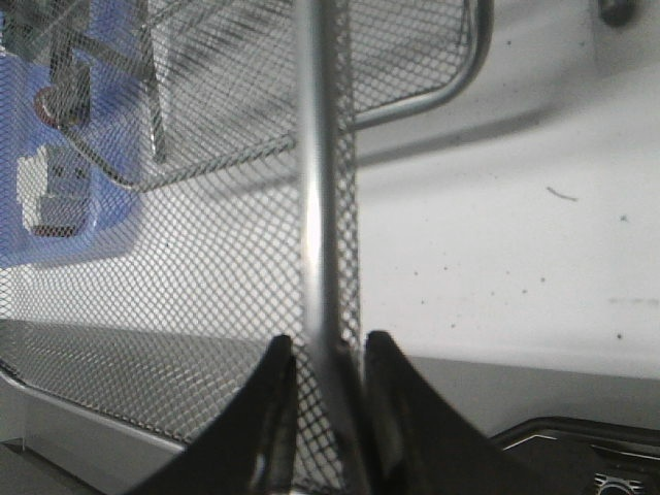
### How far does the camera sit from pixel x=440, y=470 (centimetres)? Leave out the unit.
6

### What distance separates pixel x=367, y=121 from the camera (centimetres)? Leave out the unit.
18

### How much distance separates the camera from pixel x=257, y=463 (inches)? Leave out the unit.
3

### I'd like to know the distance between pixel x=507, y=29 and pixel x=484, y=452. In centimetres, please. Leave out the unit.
17

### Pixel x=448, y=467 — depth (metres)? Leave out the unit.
0.06

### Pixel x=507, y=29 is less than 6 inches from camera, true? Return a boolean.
False

